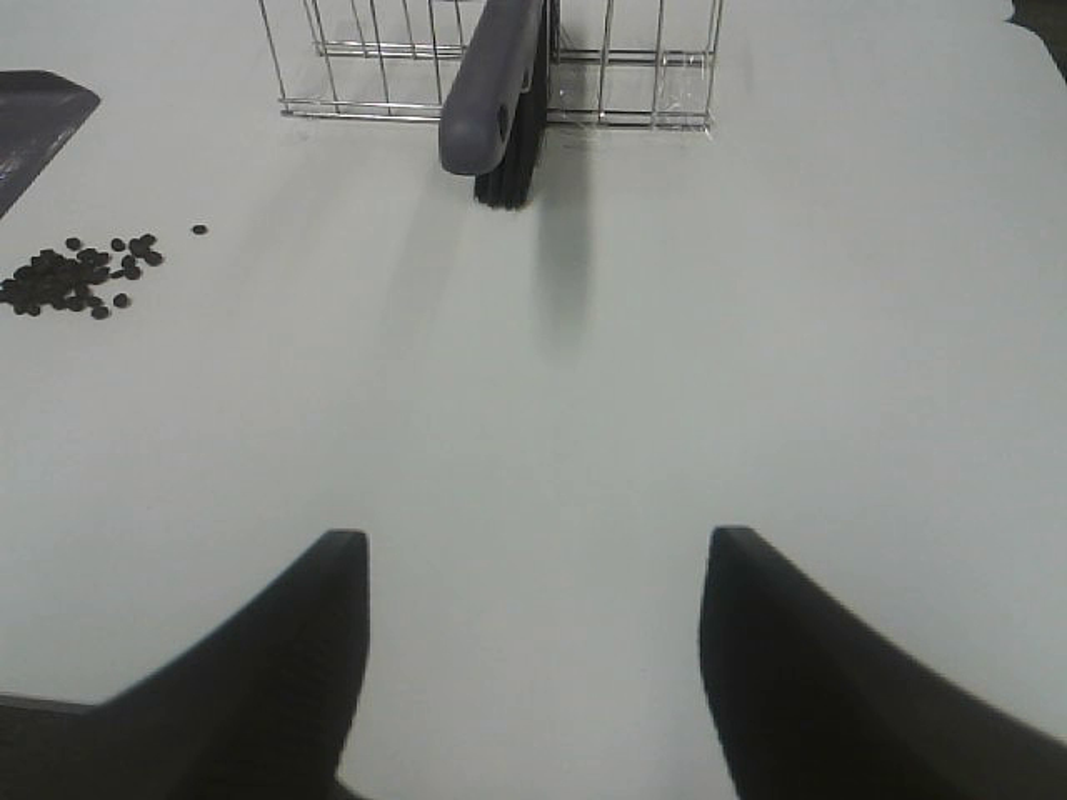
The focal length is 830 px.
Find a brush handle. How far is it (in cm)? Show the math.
Location: (497, 62)
Endpoints: (460, 73), (519, 94)
Apparent span = sqrt((519 - 460)^2 + (94 - 73)^2) = 63 px
Physical span ≈ 2.8 cm
Depth = focal length * physical span / apparent span = 830 * 2.8 / 63 = 36.9 cm
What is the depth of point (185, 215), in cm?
51.8
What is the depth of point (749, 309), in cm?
46.2
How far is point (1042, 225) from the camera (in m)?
0.502
